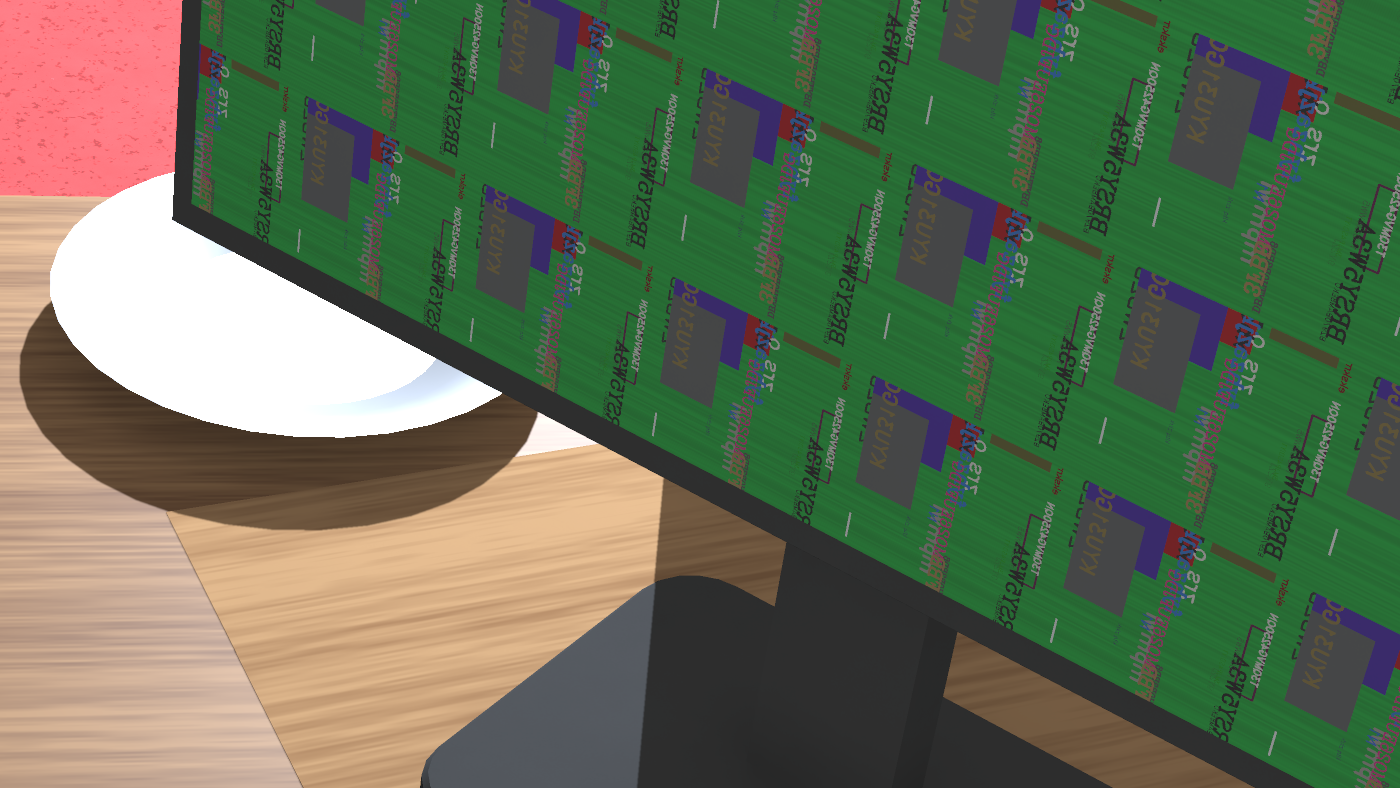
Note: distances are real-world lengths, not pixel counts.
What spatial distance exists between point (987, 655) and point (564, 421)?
0.206m

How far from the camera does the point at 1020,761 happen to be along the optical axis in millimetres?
1142

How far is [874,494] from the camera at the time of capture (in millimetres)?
1026

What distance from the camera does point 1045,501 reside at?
98.7 cm

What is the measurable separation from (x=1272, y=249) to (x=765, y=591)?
1.180 ft

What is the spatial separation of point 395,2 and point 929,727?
29.6cm

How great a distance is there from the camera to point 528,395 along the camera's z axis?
3.600 ft

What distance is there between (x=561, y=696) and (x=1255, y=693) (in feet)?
0.887

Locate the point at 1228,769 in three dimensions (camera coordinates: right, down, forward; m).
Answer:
(0.159, 0.113, 0.990)

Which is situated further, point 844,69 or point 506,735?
point 506,735

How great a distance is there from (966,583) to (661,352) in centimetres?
12.4

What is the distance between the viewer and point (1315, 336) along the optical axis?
2.978 feet

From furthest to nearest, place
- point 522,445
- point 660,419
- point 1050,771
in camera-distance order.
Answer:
point 522,445 → point 1050,771 → point 660,419

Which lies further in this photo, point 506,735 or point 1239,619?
point 506,735

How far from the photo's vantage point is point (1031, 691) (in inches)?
46.88

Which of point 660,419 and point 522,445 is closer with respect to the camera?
point 660,419

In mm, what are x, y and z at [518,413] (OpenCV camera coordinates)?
(-71, 8, 1291)

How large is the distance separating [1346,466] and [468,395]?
441 mm

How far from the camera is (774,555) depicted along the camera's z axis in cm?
123.7

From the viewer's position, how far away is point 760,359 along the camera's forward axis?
1.030m

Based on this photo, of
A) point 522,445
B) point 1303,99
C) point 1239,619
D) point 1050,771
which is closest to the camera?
point 1303,99

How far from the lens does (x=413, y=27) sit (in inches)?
41.62

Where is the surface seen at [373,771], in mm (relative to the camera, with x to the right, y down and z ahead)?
(-110, 127, 1110)
